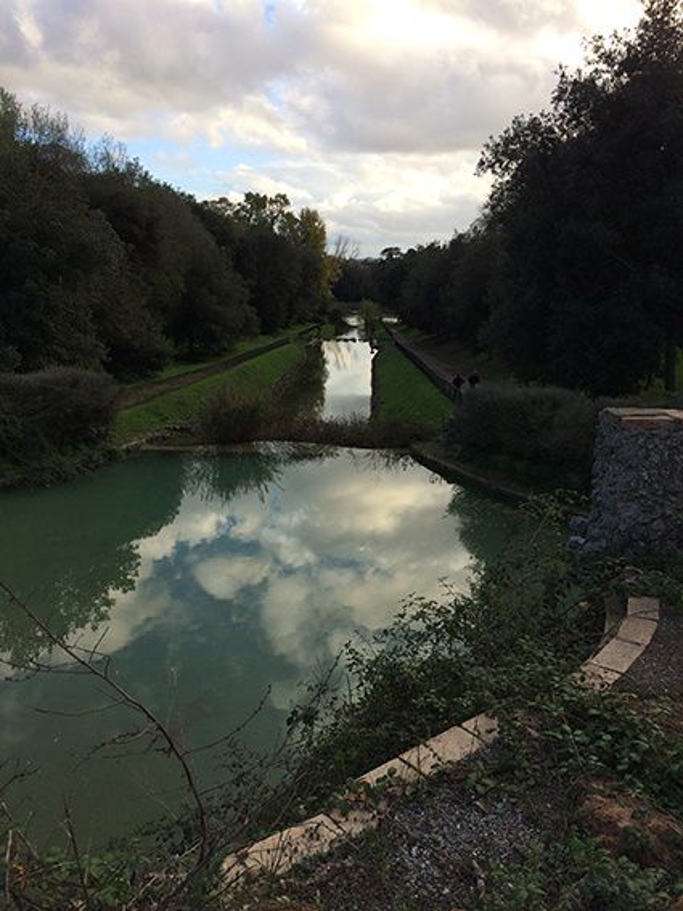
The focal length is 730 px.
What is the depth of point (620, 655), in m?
5.45
